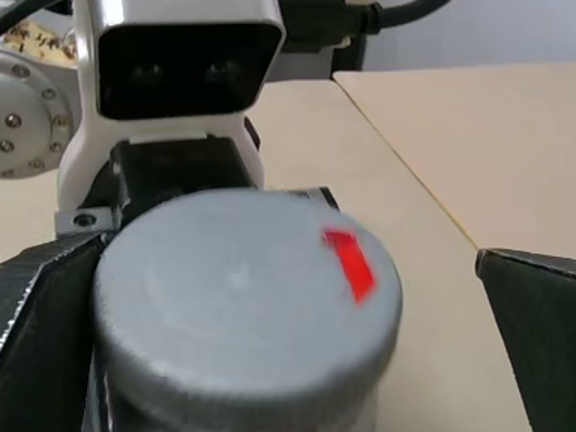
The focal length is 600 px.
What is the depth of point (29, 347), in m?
0.065
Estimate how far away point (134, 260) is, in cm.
9.2
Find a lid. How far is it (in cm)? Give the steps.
Position in the image: (243, 299)
Opposite edges: (95, 302), (400, 316)
Apparent span = √((400 - 95)² + (316 - 302)²) = 305 px
Actual span ≈ 4.4 cm
Distance from the camera = focal length · actual span / apparent span = 600 · 4.4 / 305 = 8.7 cm
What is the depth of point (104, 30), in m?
0.120
